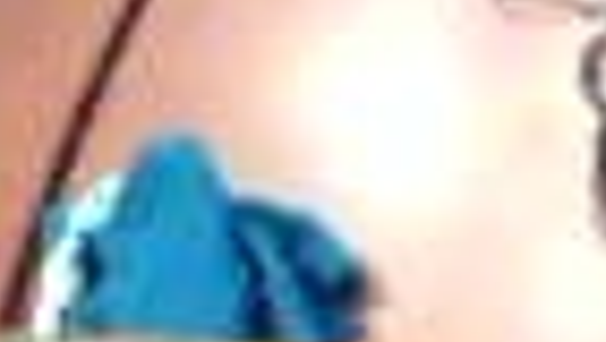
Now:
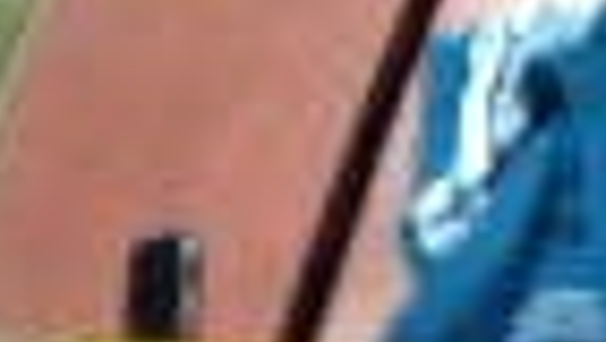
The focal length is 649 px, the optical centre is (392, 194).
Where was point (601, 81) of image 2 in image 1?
[123, 250]
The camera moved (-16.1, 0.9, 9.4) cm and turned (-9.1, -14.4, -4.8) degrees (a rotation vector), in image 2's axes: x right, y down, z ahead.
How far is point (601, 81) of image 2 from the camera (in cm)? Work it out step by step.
Match in image 1: (123, 250)
Lens distortion: too large to triangulate
Estimated depth ≈ 30.1 cm
